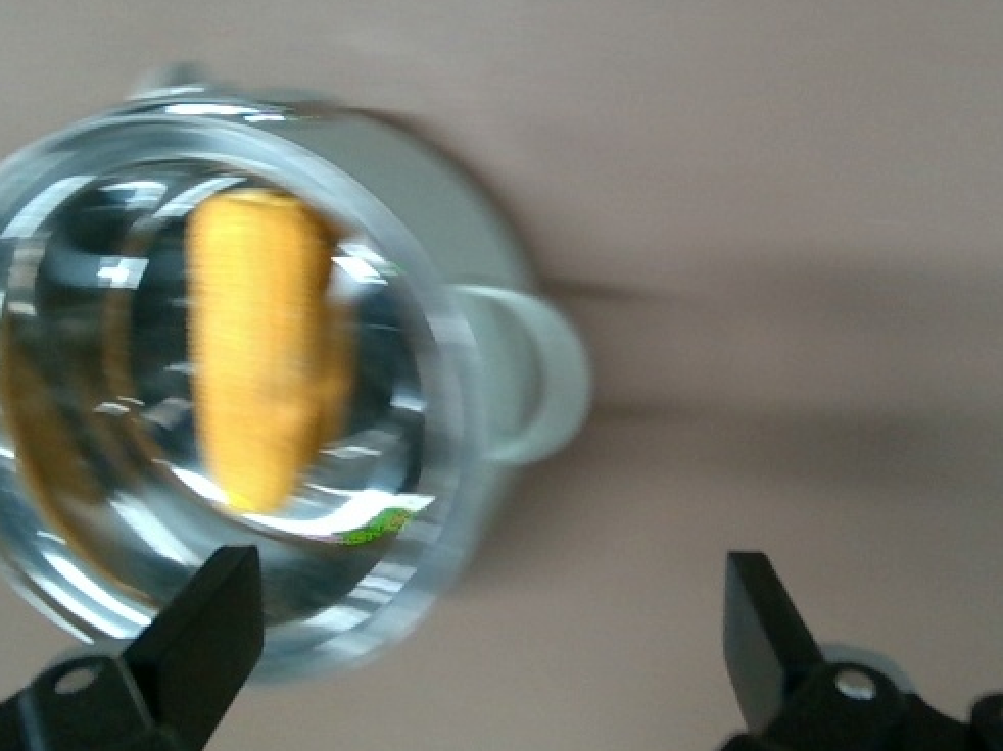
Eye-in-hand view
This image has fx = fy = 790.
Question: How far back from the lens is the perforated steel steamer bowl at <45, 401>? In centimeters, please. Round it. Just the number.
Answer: 36

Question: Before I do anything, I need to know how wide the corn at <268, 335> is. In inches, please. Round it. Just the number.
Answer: 3

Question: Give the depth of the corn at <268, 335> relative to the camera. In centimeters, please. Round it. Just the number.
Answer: 35

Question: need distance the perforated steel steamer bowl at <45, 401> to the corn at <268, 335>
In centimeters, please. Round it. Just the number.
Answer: 11

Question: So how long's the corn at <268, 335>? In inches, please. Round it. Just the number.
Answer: 6

